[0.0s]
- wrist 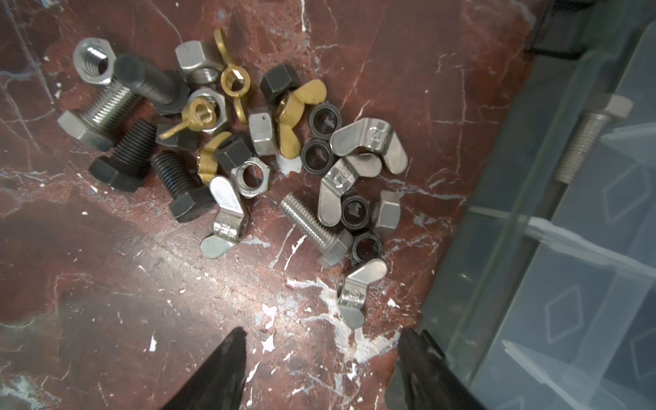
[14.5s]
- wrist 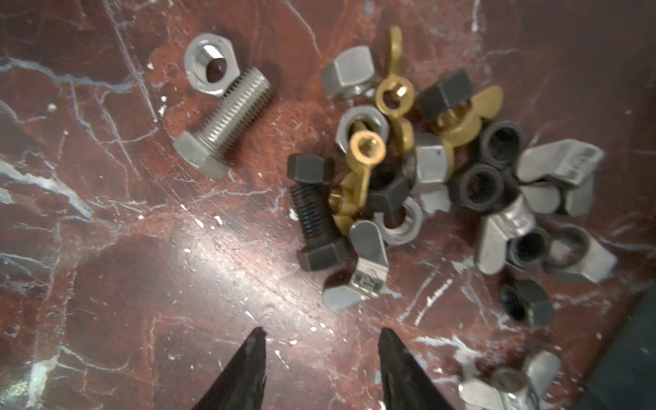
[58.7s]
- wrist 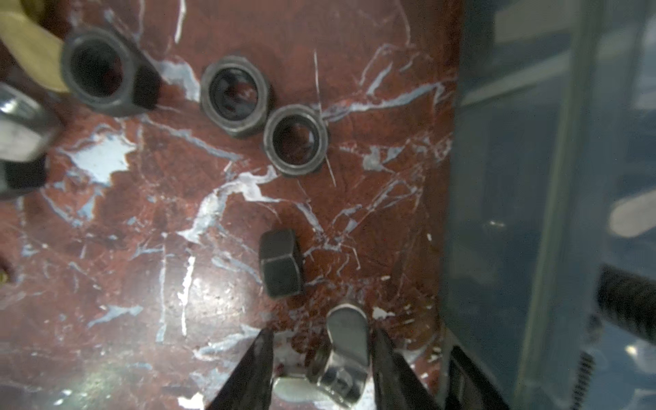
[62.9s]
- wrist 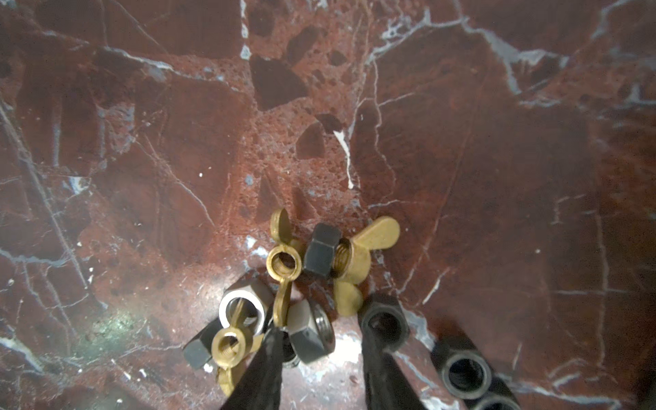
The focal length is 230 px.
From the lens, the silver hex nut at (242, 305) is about 11 centimetres away.
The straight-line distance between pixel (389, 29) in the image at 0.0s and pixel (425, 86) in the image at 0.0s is 4 centimetres.
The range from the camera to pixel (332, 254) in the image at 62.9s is 10 centimetres.
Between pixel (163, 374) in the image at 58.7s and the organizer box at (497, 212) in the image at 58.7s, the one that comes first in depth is the organizer box at (497, 212) in the image at 58.7s.
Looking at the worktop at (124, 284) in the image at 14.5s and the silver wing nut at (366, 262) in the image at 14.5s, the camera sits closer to the silver wing nut.
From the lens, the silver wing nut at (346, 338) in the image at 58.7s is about 9 centimetres away.
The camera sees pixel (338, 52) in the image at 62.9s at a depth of 11 centimetres.
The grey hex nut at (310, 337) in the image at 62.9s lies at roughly 10 centimetres from the camera.
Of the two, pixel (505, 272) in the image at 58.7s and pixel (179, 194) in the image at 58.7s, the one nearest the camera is pixel (505, 272) in the image at 58.7s.
